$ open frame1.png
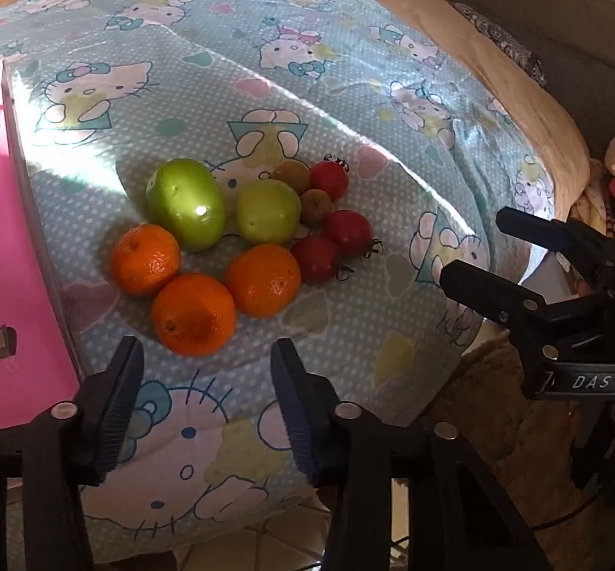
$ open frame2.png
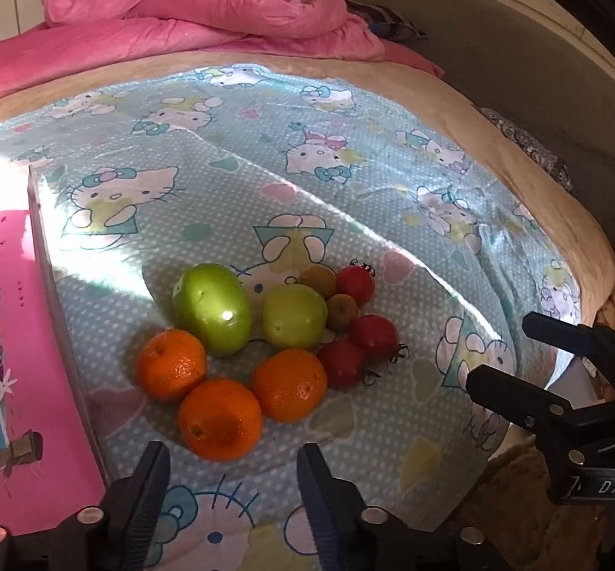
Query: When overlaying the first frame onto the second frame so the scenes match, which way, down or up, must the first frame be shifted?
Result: down
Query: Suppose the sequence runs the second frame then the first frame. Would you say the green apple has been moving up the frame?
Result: yes
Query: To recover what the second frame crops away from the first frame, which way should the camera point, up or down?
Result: down
